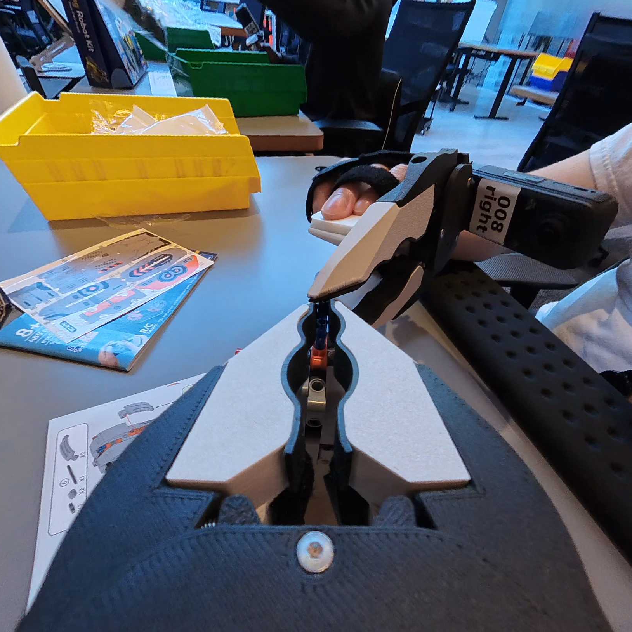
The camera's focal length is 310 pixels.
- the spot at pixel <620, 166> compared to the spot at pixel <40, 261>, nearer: spot at pixel <620, 166>
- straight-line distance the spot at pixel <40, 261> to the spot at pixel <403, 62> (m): 1.34
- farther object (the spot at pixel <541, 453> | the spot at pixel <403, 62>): spot at pixel <403, 62>
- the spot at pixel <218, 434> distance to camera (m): 0.07
